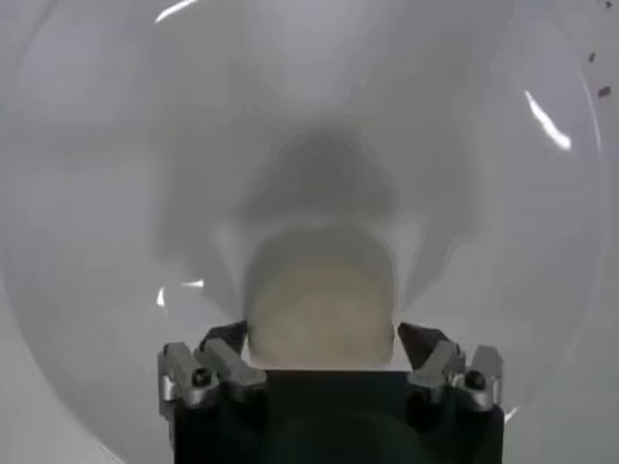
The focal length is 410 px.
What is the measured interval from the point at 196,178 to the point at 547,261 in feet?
0.696

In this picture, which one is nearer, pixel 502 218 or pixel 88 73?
pixel 88 73

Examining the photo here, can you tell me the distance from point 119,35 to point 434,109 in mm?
166

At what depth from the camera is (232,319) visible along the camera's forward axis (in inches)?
9.82

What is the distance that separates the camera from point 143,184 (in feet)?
0.700

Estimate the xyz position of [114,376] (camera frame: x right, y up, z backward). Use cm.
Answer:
(-10.5, -7.7, -21.8)

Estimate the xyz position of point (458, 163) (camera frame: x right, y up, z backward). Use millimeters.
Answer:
(85, 39, -237)

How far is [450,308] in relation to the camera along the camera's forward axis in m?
0.248

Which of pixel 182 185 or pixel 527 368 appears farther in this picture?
pixel 527 368

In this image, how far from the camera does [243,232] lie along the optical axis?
22.6 centimetres

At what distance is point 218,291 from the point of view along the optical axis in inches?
9.05

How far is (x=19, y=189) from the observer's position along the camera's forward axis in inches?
7.70

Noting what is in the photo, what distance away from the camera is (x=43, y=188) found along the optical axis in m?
0.199

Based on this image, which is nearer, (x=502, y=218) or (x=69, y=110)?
(x=69, y=110)

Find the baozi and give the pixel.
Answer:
(319, 304)

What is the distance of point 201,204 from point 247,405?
0.372 feet

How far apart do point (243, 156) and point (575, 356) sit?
0.245 metres

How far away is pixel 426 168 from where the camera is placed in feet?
0.773
